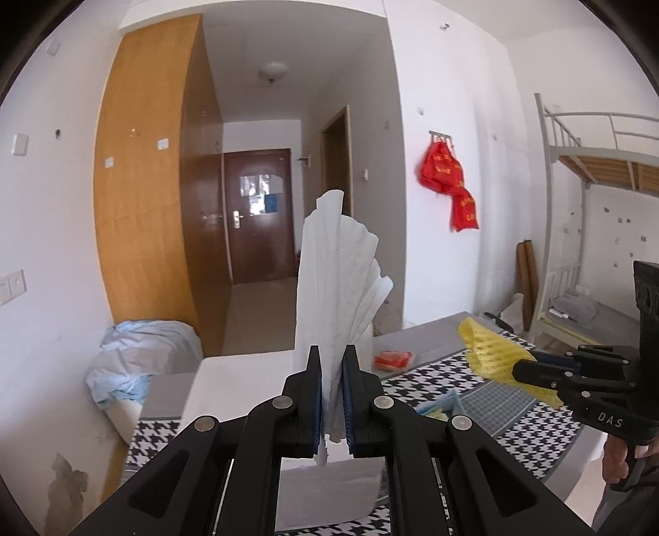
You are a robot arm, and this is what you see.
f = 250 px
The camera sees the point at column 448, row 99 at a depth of 4.2 ft.
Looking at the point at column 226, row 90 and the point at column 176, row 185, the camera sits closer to the point at column 176, row 185.
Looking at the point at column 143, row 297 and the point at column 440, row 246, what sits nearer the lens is the point at column 143, row 297.
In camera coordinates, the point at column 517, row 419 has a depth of 1.0 ft.
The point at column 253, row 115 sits 9.7 ft from the camera.
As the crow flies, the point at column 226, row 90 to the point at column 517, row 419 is 10.9 ft.
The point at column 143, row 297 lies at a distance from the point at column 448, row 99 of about 7.7 ft.
